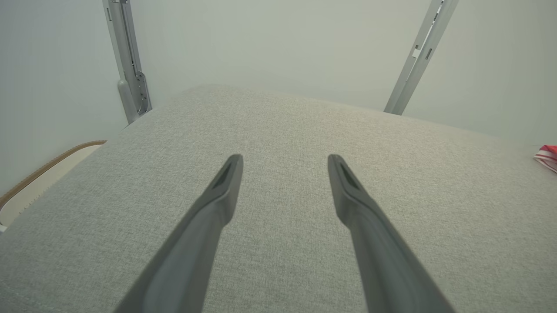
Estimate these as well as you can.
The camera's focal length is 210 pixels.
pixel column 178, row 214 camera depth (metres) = 0.21
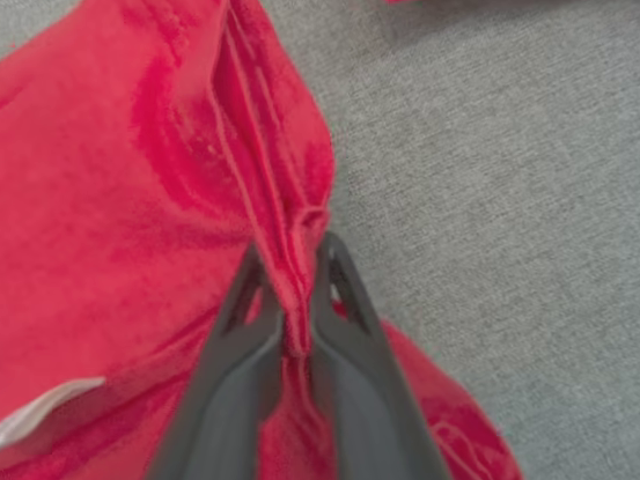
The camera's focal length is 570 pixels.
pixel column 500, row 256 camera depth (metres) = 0.17
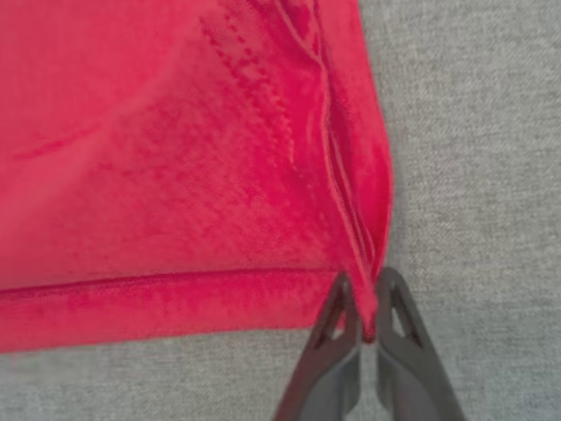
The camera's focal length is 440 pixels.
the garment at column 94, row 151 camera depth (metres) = 0.12
